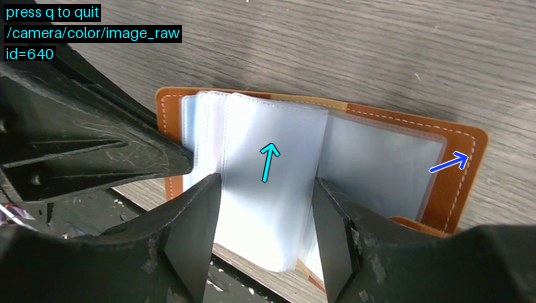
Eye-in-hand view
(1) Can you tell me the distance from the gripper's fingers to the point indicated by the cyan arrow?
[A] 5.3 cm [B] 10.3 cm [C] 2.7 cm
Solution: C
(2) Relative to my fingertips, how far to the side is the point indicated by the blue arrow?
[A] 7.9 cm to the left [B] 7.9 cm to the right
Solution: B
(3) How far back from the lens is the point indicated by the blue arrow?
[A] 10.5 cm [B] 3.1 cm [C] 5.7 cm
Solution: A
